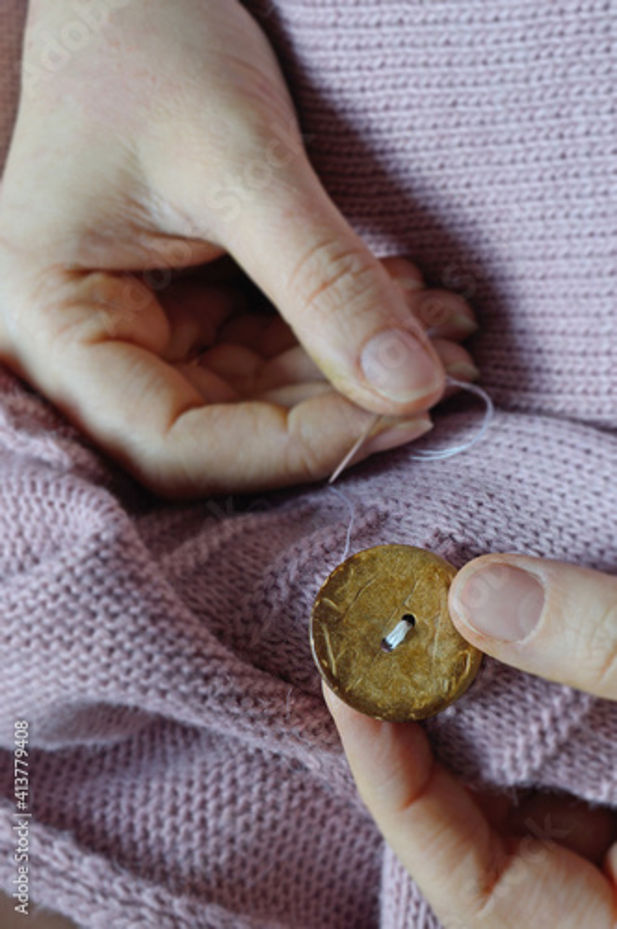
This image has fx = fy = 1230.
### From the camera's viewpoint, is pixel (x=253, y=327) closer in than the round brown button seen at (x=391, y=634)?
No.

### Depth reading at pixel (x=586, y=476), in centimetres? Tell me briefly.
23.5 cm, roughly.

### Pixel (x=218, y=181): more than 37 cm from the lens or not?
No.

### In this image, is pixel (x=428, y=640) over 13 cm away from the camera?
Yes.

### I need the actual distance from the round brown button seen at (x=391, y=634) to pixel (x=428, y=640), not the on-screen one. Answer in centimetres. Tell me briefly.
Around 0.7 cm, point to point.

### Distance of pixel (x=253, y=327) relative to pixel (x=586, y=476), in centimetres? Tell me briefly.
About 9.5 cm.

